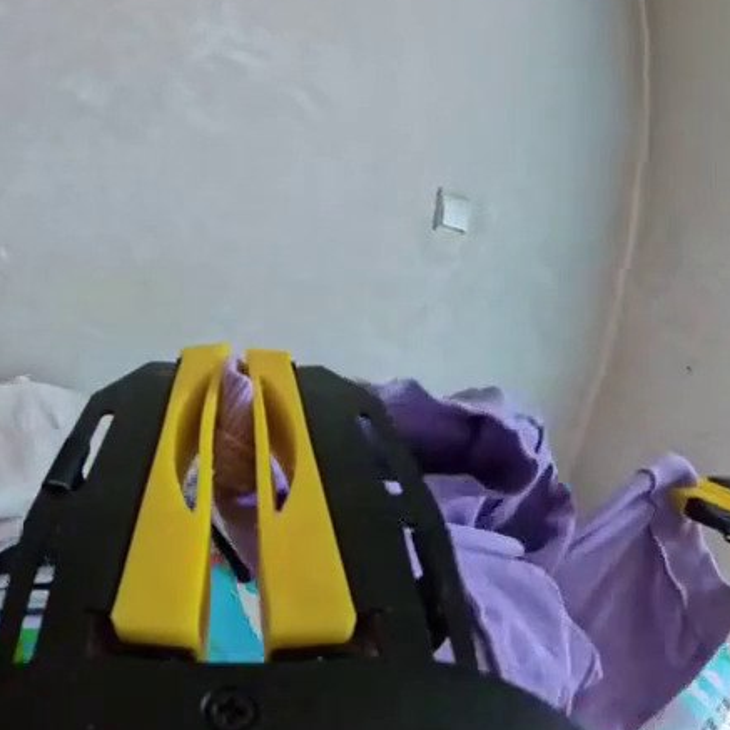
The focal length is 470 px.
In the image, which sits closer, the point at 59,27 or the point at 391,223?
the point at 59,27

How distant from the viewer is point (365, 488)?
8.5 centimetres

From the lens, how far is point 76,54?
60.5 centimetres

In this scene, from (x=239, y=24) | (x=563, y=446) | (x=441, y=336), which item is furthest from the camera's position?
(x=563, y=446)

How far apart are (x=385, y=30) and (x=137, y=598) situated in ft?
3.989

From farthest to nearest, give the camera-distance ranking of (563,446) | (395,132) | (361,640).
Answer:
(563,446), (395,132), (361,640)

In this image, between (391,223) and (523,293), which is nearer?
(391,223)

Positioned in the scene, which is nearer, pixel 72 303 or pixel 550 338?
pixel 72 303

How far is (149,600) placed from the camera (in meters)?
0.060

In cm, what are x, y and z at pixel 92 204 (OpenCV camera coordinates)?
(-47.9, -29.1, 71.3)

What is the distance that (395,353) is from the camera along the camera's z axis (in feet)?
4.080

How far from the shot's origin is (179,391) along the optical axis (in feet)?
0.318

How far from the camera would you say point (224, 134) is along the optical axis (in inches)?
32.29

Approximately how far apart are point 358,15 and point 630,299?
1.524m

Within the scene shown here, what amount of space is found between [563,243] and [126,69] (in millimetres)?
1423

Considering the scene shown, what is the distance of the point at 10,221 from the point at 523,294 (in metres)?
1.413

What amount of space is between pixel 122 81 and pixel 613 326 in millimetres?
1945

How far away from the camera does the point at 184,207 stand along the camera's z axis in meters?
0.819

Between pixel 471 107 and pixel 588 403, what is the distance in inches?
52.46

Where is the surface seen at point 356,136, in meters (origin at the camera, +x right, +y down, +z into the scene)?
(0.000, -0.511, 0.992)

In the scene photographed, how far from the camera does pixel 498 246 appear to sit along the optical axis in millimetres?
1359

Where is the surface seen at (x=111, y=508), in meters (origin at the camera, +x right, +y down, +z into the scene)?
(-0.042, 0.025, 0.070)

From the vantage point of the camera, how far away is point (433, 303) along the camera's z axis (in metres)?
1.268
